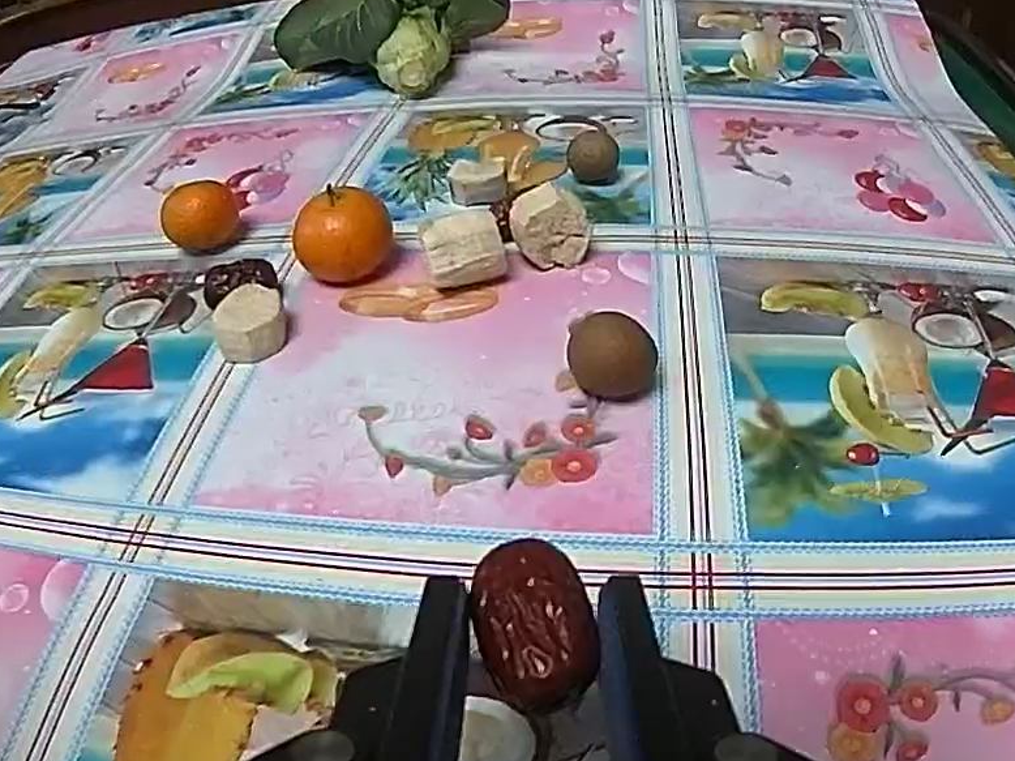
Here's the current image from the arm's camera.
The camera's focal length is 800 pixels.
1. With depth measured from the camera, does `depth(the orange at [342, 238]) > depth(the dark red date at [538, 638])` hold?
yes
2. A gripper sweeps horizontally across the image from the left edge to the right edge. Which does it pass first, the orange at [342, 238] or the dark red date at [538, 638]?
the orange
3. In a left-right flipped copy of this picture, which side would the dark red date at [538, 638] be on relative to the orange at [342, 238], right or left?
left
